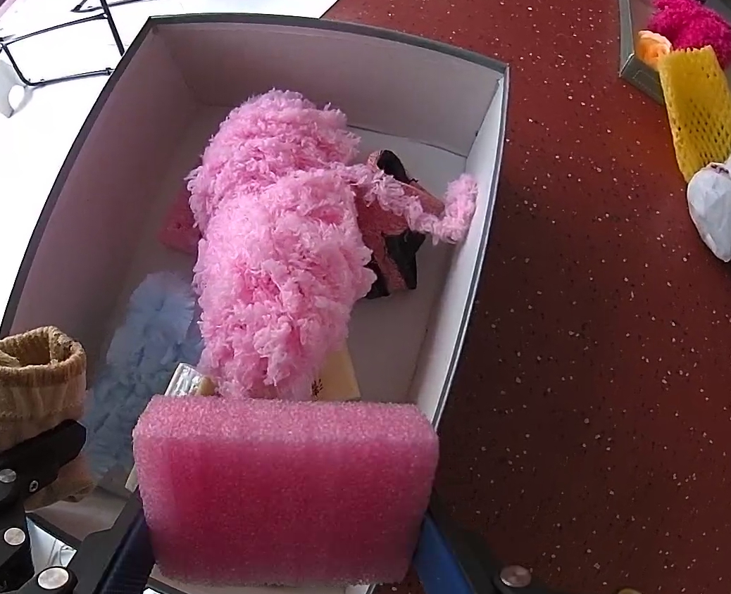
[request] Which lies at a shorter distance from the camera: pixel <122, 98> or pixel <248, 238>?
[reply] Checking pixel <122, 98> against pixel <248, 238>, the one with less depth is pixel <248, 238>.
[request] Which lies at a shorter distance from the camera: pixel <317, 526> or pixel <45, 300>?
[reply] Checking pixel <317, 526> against pixel <45, 300>, the one with less depth is pixel <317, 526>.
[request] Which lies at a shorter distance from the camera: pixel <575, 393> or pixel <139, 400>?
[reply] Checking pixel <575, 393> against pixel <139, 400>, the one with less depth is pixel <139, 400>.
[request] What's the range from the camera to pixel <457, 44>, in millimeters?
[reply] The range from the camera to pixel <457, 44> is 290 mm.
[request] How far does pixel <248, 238> sit from pixel <45, 300>, in millimeters?
[reply] Measured in 3D, the distance from pixel <45, 300> to pixel <248, 238> is 109 mm.
